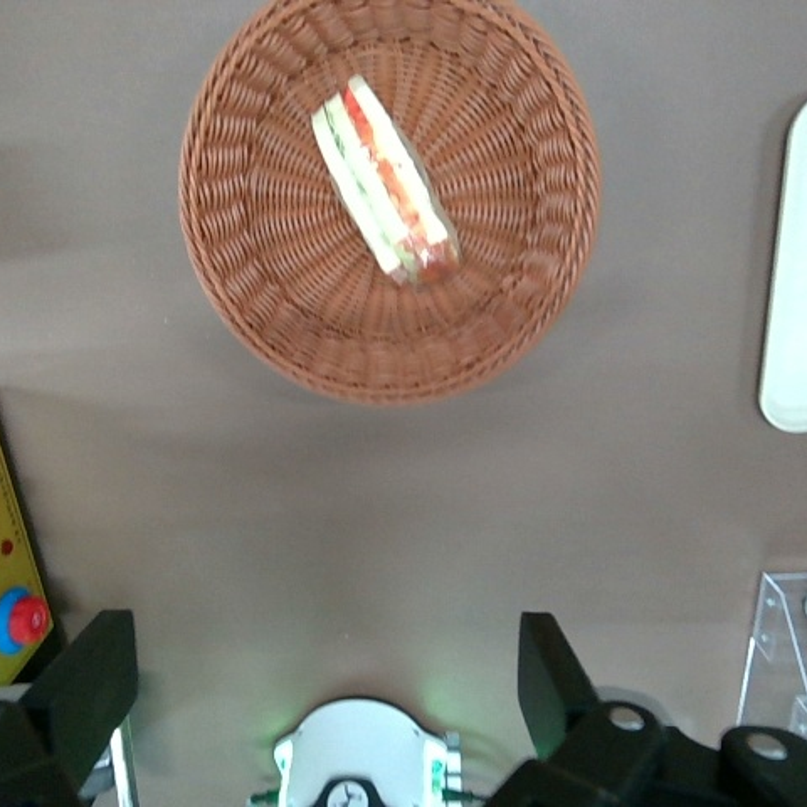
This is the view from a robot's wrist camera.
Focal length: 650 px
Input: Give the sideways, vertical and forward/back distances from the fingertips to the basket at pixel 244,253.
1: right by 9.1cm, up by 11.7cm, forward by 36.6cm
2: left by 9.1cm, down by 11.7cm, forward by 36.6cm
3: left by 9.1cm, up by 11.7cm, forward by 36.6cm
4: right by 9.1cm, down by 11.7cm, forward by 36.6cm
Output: 3: left by 9.1cm, up by 11.7cm, forward by 36.6cm
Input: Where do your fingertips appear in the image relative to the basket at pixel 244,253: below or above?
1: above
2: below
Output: 2: below
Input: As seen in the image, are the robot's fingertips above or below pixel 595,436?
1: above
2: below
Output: 2: below
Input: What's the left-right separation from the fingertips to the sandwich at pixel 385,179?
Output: Right by 1.7cm.
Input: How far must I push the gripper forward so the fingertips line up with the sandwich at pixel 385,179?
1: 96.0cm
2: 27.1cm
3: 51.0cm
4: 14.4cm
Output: 2: 27.1cm
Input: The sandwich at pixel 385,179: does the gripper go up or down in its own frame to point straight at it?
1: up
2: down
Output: 1: up
